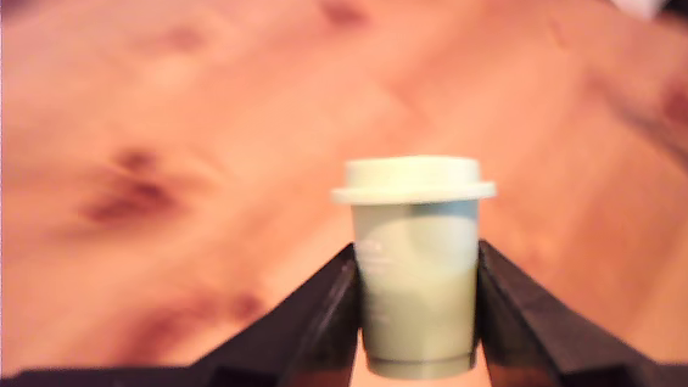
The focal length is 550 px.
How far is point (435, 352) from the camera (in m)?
0.108
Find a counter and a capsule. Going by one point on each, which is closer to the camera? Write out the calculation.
Counter: at (183, 83), depth ~ 33.5 cm
Capsule: at (418, 265), depth ~ 10.6 cm
Compare the depths: 10.6 < 33.5
Closer to the camera: capsule
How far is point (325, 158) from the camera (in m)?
0.297
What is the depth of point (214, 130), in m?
0.308
